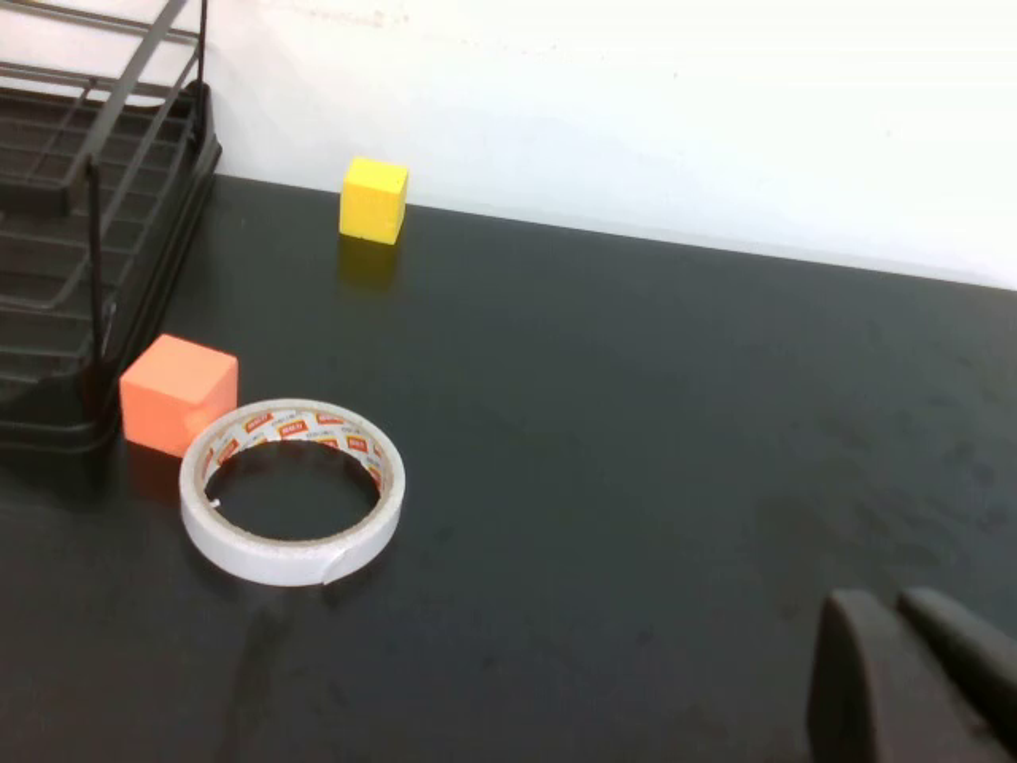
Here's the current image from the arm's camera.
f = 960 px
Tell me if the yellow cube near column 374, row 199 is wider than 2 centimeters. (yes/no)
yes
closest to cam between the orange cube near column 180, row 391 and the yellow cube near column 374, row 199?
the orange cube
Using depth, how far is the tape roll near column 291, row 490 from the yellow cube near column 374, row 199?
about 22.2 centimeters
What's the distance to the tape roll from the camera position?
about 43.3 centimeters
